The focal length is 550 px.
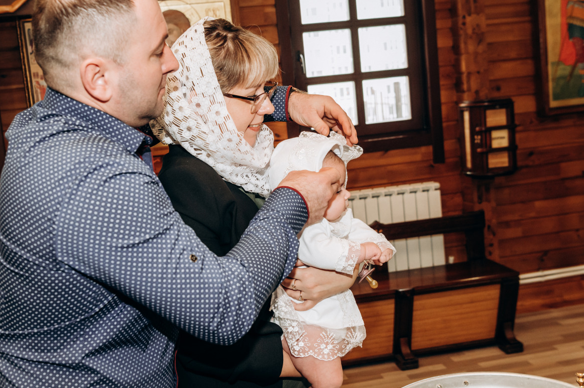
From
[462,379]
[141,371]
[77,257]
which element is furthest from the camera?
[462,379]

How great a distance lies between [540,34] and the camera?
413cm

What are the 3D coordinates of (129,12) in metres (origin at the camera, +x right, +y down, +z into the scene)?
(-0.28, -0.32, 0.94)

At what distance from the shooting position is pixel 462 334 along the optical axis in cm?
375

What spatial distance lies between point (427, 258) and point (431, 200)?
1.38 ft

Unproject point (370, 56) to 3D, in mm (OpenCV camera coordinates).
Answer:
(573, -1019, 4116)

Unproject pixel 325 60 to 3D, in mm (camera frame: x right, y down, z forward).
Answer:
(242, -974, 4026)

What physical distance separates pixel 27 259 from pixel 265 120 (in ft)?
2.83

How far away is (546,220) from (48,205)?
170 inches

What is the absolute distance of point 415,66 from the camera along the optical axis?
165 inches

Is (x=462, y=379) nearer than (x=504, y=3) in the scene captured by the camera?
Yes

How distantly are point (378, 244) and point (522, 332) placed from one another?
2.89 meters

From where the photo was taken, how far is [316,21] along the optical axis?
3.98 metres

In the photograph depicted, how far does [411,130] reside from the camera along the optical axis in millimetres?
4217

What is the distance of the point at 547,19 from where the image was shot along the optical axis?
413 centimetres

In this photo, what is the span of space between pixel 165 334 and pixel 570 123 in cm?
414

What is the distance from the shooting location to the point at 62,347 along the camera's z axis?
962mm

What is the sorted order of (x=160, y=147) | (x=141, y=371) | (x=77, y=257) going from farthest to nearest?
(x=160, y=147), (x=141, y=371), (x=77, y=257)

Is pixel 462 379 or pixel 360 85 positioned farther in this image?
pixel 360 85

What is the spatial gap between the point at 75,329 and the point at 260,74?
0.73 meters

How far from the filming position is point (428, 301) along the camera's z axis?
11.9ft

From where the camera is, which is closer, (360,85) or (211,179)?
(211,179)

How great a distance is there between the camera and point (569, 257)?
454 centimetres
